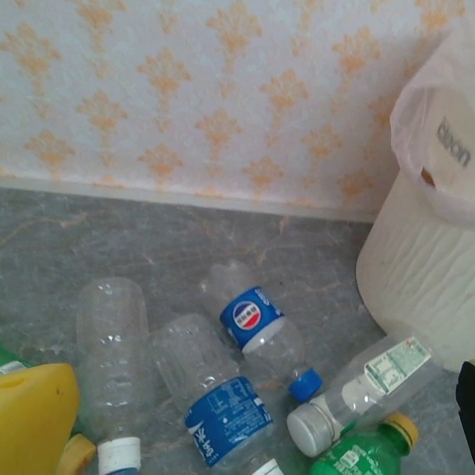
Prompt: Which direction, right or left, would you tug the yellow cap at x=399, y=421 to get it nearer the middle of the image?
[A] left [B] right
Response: A

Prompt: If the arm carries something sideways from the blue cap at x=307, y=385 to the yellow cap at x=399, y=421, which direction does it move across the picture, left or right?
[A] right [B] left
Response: A

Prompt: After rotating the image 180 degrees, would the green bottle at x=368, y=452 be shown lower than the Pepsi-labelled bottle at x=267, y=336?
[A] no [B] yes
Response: A

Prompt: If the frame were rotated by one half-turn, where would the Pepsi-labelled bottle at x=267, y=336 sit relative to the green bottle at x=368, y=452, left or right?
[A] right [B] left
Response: A

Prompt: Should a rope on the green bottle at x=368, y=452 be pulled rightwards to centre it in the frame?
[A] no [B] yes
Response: A

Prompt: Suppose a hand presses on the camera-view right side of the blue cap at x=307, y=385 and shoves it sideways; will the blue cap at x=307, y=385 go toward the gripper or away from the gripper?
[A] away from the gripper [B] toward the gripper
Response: B

